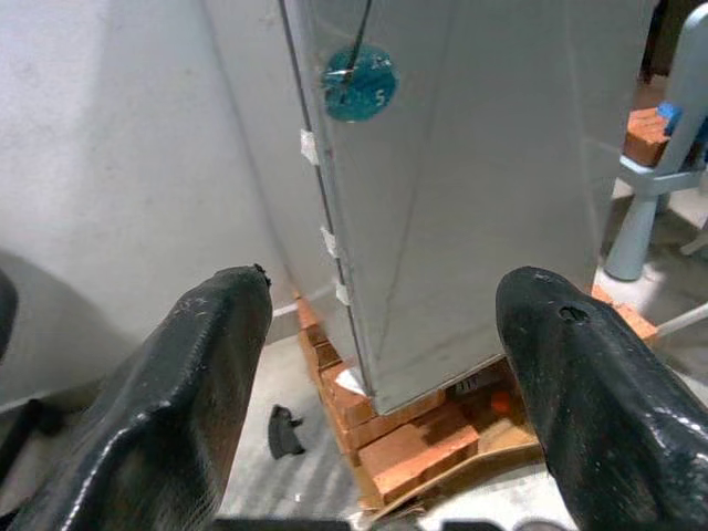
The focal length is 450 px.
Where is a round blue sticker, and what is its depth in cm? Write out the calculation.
Position in the image: (361, 82)
Edges: (356, 59), (365, 120)
Size in pixels = sqrt((365 - 356)^2 + (120 - 59)^2) = 62 px
Physical size ≈ 5.4 cm
Depth = focal length * physical size / size in pixels = 450 * 5.4 / 62 = 39.2 cm
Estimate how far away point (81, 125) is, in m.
0.760
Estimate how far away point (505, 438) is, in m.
0.850
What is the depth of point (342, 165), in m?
0.438
